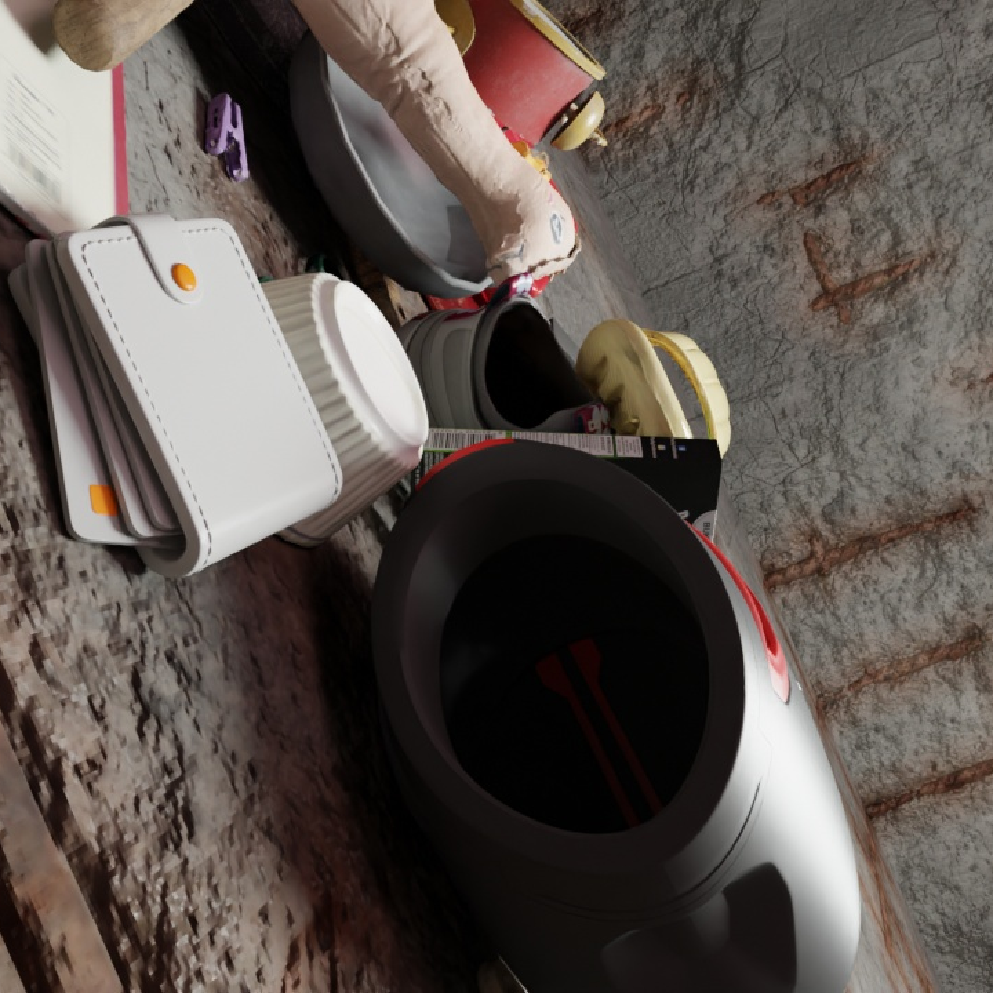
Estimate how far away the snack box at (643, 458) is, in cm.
62.5
